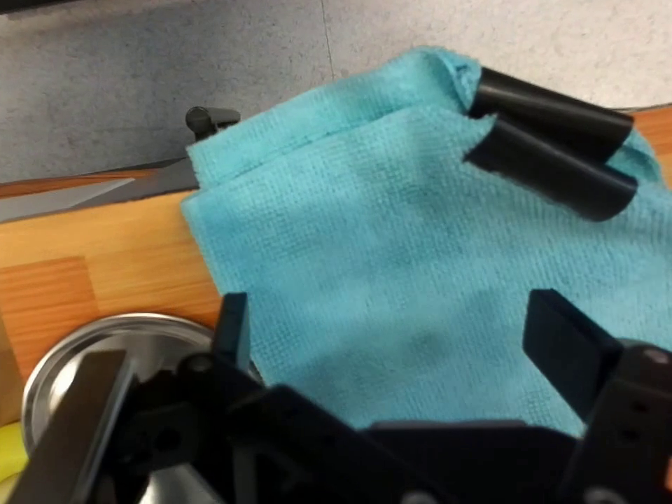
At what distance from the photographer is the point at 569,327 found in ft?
0.456

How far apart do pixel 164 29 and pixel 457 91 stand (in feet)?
2.118

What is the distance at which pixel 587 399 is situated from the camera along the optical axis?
0.133 metres

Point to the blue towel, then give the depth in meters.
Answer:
(401,246), 0.206 meters

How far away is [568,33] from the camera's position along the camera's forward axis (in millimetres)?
747

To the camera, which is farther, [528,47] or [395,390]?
[528,47]

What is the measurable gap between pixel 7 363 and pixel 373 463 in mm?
304

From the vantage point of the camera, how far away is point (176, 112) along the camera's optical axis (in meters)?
0.732

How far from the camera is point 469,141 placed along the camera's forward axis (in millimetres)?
181

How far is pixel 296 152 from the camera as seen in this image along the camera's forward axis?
0.196 meters

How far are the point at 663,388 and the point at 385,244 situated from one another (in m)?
0.114

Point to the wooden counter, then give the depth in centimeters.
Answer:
(136,237), 19.7 centimeters

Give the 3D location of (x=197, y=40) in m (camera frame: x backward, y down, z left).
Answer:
(-0.710, -0.296, 0.195)

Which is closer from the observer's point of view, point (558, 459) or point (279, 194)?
point (558, 459)

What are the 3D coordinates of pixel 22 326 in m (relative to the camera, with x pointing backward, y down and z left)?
(-0.198, 0.030, 0.125)

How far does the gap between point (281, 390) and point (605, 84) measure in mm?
828

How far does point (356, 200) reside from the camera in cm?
20.0

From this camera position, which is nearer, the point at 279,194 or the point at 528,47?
the point at 279,194

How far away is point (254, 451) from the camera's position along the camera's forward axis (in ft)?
0.295
